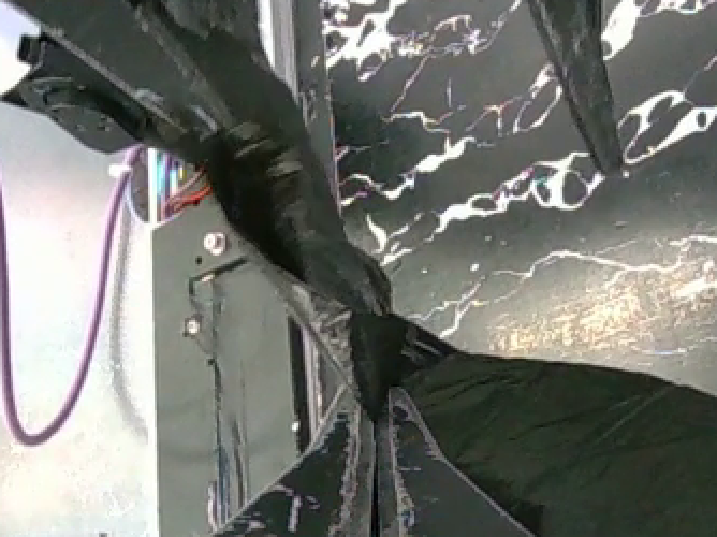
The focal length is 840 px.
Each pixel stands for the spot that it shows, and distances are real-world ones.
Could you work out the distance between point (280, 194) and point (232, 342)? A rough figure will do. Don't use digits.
three hundred forty-four millimetres

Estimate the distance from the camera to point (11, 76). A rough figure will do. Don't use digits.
four hundred twenty-five millimetres

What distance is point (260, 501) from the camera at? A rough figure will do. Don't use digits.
ninety-four millimetres

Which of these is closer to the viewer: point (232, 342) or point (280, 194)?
point (280, 194)

